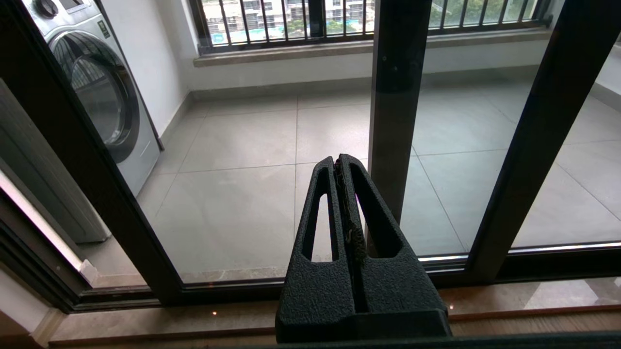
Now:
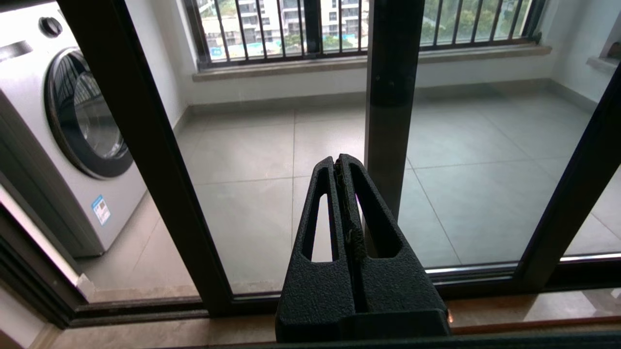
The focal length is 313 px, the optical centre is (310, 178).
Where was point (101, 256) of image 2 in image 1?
[104, 241]
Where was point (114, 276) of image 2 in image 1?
[117, 262]
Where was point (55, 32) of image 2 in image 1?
[50, 13]
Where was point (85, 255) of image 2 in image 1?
[88, 240]
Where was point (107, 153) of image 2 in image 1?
[108, 139]
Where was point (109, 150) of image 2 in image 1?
[110, 136]
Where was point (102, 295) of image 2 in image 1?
[105, 280]
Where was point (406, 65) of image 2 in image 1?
[412, 49]
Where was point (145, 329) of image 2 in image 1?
[148, 314]
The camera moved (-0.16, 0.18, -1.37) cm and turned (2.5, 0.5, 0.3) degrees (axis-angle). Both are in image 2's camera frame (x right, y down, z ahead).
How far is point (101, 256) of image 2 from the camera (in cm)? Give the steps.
Same point in image 1: (104, 241)
Lens distortion: small
Without the rotation = (104, 241) rotated by (-2.5, -0.5, -0.3) degrees = (98, 257)
Parallax in x = 98 - 101 = -3 px, too small to triangulate
Depth by eye ≈ 120.1 cm
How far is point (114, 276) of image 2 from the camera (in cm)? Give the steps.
Same point in image 1: (117, 262)
Lens distortion: small
Without the rotation = (117, 262) rotated by (-2.5, -0.5, -0.3) degrees = (111, 278)
Parallax in x = 111 - 114 = -3 px, too small to triangulate
Depth by eye ≈ 115.4 cm
